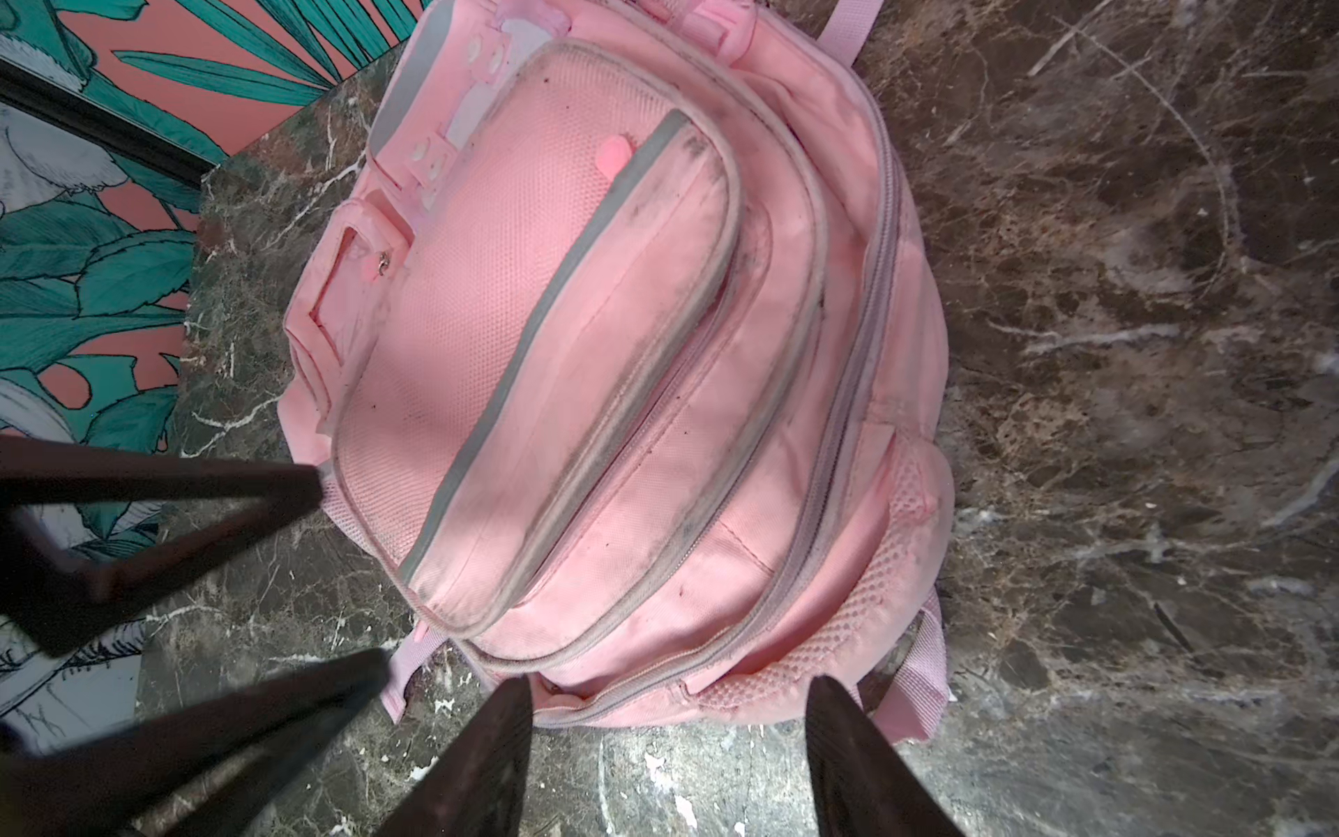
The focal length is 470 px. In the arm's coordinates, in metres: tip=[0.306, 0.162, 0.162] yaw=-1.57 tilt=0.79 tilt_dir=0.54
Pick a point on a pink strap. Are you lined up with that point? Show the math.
Pink strap: pixel (909, 713)
Spot straight below the gripper: (768, 626)
Gap right in the image ≈ 0.042 m
Gap up in the image ≈ -0.038 m
Image right, in the arm's axes = (cos(yaw), sin(yaw)) = (cos(-1.57), sin(-1.57)) = (0.001, -1.000)
Image up, in the arm's axes = (-sin(yaw), cos(yaw)) = (1.000, 0.001)
Move = gap right × image right + gap up × image up = 0.042 × (0.001, -1.000) + (-0.038) × (1.000, 0.001) = (-0.038, -0.042) m
Goal = tip + move = (0.306, 0.162) + (-0.038, -0.042) = (0.268, 0.120) m
Distance to move = √((-0.038)² + (-0.042)²) = 0.057 m
Lined up (within 0.02 m)? 0.057 ≥ 0.02, so no
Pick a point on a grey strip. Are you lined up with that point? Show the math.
Grey strip: pixel (621, 190)
Spot straight below the gripper: (768, 626)
Gap right in the image ≈ -0.032 m
Gap up in the image ≈ 0.142 m
Image right, in the arm's axes = (cos(yaw), sin(yaw)) = (cos(-1.57), sin(-1.57)) = (0.001, -1.000)
Image up, in the arm's axes = (-sin(yaw), cos(yaw)) = (1.000, 0.001)
Move = gap right × image right + gap up × image up = -0.032 × (0.001, -1.000) + 0.142 × (1.000, 0.001) = (0.142, 0.032) m
Goal = tip + move = (0.306, 0.162) + (0.142, 0.032) = (0.448, 0.194) m
Distance to move = √(0.142² + 0.032²) = 0.146 m
Lined up (within 0.02 m)? 0.146 ≥ 0.02, so no
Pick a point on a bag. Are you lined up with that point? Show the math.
Bag: pixel (616, 318)
Spot straight below the gripper: (768, 626)
Gap right in the image ≈ -0.035 m
Gap up in the image ≈ 0.098 m
Image right, in the arm's axes = (cos(yaw), sin(yaw)) = (cos(-1.57), sin(-1.57)) = (0.001, -1.000)
Image up, in the arm's axes = (-sin(yaw), cos(yaw)) = (1.000, 0.001)
Move = gap right × image right + gap up × image up = -0.035 × (0.001, -1.000) + 0.098 × (1.000, 0.001) = (0.098, 0.035) m
Goal = tip + move = (0.306, 0.162) + (0.098, 0.035) = (0.404, 0.197) m
Distance to move = √(0.098² + 0.035²) = 0.104 m
Lined up (within 0.02 m)? 0.104 ≥ 0.02, so no
